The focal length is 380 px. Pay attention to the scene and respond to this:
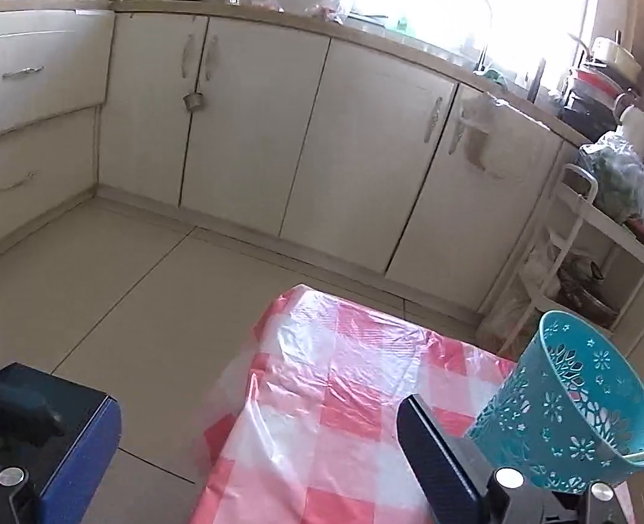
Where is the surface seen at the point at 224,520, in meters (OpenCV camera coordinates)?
(-0.054, 0.159, 0.185)

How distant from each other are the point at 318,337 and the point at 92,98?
3.731ft

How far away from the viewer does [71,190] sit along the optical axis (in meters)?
1.082

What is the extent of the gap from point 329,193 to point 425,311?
0.522 metres

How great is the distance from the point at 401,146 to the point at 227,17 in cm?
62.4

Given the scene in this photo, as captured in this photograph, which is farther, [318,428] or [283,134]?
[283,134]

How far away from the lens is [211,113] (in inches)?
41.30

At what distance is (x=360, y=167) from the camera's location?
1.072 m

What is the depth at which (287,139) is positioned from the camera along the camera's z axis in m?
1.066

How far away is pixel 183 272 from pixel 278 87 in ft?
2.006

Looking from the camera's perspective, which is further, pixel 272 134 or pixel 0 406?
pixel 272 134

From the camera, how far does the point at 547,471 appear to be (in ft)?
0.511

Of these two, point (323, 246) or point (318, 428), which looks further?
point (323, 246)

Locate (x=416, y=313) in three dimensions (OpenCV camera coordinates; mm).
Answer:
(324, 167, 1243)

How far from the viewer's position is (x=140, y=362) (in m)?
0.743

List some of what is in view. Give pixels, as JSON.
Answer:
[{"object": "white shelf rack", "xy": [564, 267]}, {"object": "basket", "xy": [570, 413]}]

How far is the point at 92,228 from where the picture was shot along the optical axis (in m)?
1.089

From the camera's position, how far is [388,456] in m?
0.270
